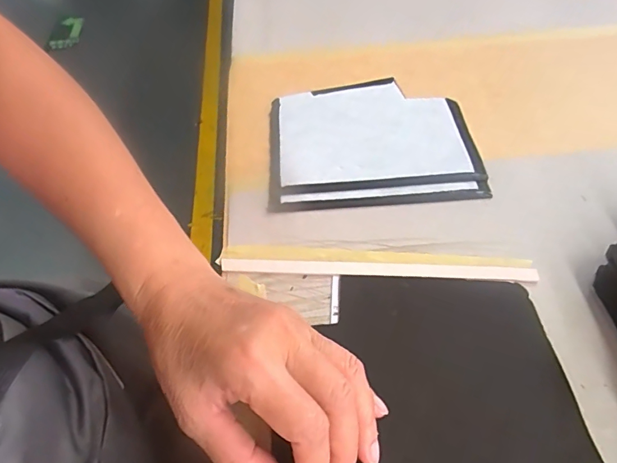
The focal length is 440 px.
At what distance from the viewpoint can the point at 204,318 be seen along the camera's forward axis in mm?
231

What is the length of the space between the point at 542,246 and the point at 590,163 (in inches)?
3.61

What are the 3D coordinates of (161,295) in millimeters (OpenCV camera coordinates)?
(-81, 36, 245)

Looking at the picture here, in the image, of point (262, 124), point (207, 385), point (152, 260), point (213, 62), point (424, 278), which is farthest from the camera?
point (213, 62)

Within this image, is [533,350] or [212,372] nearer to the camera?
[212,372]

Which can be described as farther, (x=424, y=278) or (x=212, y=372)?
(x=424, y=278)

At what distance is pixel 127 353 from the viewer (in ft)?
1.20

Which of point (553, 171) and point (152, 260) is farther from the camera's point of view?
point (553, 171)

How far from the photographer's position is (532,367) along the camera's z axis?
0.26 meters

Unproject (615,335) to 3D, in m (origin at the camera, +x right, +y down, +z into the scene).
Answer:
(0.188, 0.063, 0.270)

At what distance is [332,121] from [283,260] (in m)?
0.15

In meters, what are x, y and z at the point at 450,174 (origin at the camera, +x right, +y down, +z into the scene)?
(0.113, -0.045, 0.352)

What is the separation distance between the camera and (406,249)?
31.8 cm

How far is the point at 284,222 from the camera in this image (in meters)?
0.34

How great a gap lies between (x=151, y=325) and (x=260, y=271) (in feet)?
0.29

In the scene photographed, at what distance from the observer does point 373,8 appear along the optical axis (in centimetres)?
99.7

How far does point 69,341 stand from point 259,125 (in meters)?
0.23

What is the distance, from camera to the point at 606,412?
0.814 feet

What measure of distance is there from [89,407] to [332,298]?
0.18m

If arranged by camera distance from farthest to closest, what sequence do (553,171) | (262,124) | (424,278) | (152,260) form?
(262,124) > (553,171) > (424,278) > (152,260)

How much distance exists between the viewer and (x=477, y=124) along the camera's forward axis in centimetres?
43.3

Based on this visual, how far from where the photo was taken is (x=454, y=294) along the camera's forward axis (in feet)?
0.96

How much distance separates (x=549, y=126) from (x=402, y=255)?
220 millimetres
